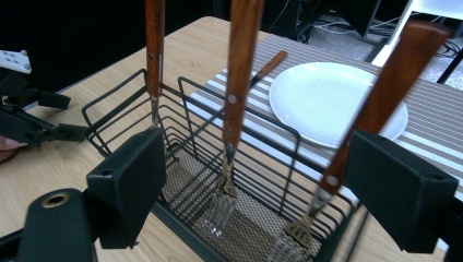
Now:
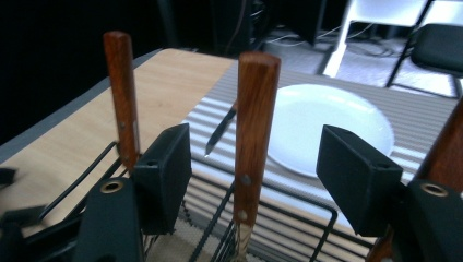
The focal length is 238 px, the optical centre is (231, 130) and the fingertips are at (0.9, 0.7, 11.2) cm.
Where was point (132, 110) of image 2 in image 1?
[160, 44]
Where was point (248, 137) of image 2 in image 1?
[235, 59]
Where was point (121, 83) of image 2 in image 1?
[154, 19]
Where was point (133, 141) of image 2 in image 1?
[158, 71]
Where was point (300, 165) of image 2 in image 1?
[311, 134]
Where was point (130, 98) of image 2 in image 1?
[159, 33]
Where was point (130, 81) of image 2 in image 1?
[161, 17]
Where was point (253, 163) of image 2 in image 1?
[238, 83]
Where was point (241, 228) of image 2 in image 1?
[227, 146]
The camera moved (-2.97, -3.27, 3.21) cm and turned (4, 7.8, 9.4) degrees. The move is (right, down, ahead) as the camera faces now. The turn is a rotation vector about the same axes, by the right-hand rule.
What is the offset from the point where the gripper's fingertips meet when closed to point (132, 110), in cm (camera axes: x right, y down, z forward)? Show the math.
Same point in image 1: (160, 44)
Lens distortion: small
Without the rotation = (160, 44) rotated by (-4, -7.8, -9.4) degrees = (113, 74)
Shift in y = 74 − 110 = -36 px
Pixels from centre = 74 − 130 = -56 px
Depth = (focal length × move down − pixels from centre × move ahead) ÷ shift = (238 × (-3.27) − (-56) × 3.21) ÷ (-36) = (-778.26 − (-179.76)) ÷ (-36) = -598.5 ÷ (-36) = 16.6 cm
Right of the camera = (x − centre x) × depth ÷ focal length = (132 − 231) × 16.6 ÷ 238 = -6.9 cm
Down from the camera = (y − centre y) × depth ÷ focal length = (110 − 130) × 16.6 ÷ 238 = -1.4 cm
From the fingertips = (right, down, depth) − fingertips = (-6.9, -1.4, 16.6) − (0.9, 0.7, 11.2) = (-7.8, -2.1, 5.4) cm
Would the fingertips close on that exact spot? no
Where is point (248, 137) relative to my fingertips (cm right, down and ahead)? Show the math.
Same point in image 1: (235, 59)
Lens distortion: small
Without the rotation = (235, 59) rotated by (-4, -7.8, -9.4) degrees = (193, 79)
Shift in y = 79 − 137 = -58 px
Pixels from centre = 79 − 130 = -51 px
Depth = (focal length × move down − pixels from centre × move ahead) ÷ shift = (238 × (-3.27) − (-51) × 3.21) ÷ (-58) = (-778.26 − (-163.71)) ÷ (-58) = -614.55 ÷ (-58) = 10.6 cm
Right of the camera = (x − centre x) × depth ÷ focal length = (248 − 231) × 10.6 ÷ 238 = 0.8 cm
Down from the camera = (y − centre y) × depth ÷ focal length = (137 − 130) × 10.6 ÷ 238 = 0.3 cm
From the fingertips = (right, down, depth) − fingertips = (0.8, 0.3, 10.6) − (0.9, 0.7, 11.2) = (-0.1, -0.4, -0.6) cm
Would the fingertips close on that exact spot? yes
